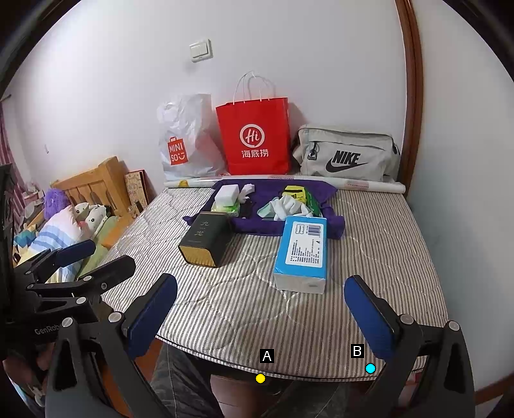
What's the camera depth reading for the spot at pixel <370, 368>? Approximately 0.210 m.
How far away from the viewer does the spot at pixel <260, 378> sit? Approximately 0.594 m.
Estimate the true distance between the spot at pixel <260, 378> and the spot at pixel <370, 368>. Approximately 0.573 m.
